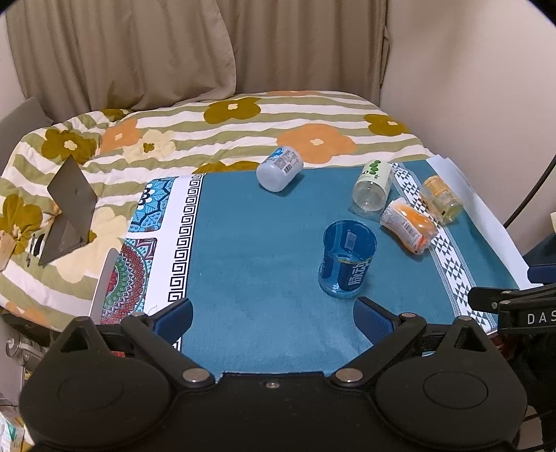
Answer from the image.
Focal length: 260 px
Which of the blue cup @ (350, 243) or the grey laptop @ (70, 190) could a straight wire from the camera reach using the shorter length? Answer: the blue cup
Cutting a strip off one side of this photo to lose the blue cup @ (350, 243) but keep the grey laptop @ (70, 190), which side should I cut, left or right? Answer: right
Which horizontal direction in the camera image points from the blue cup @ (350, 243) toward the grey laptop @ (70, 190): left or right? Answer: left
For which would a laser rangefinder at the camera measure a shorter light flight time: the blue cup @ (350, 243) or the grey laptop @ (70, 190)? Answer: the blue cup
